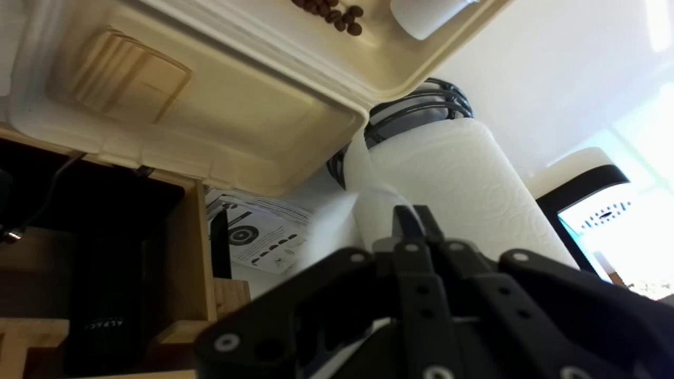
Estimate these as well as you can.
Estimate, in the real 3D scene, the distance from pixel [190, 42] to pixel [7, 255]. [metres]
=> 0.249 metres.
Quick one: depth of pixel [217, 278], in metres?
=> 0.339 metres.
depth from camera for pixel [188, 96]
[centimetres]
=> 29.4 centimetres.
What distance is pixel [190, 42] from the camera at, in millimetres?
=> 257 millimetres.
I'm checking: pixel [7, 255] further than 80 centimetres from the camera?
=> No.
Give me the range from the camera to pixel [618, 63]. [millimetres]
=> 422 millimetres.
